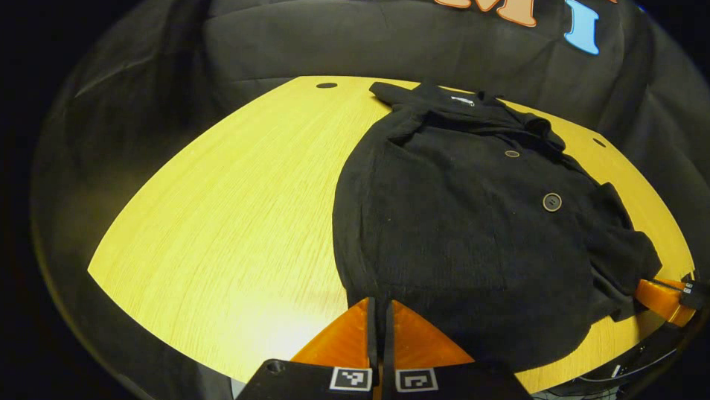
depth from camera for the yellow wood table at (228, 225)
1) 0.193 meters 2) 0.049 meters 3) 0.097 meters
1
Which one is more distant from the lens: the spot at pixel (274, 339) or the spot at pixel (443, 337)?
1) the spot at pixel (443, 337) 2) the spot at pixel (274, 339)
2
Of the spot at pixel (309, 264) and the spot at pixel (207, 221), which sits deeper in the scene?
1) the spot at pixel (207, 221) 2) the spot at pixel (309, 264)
1
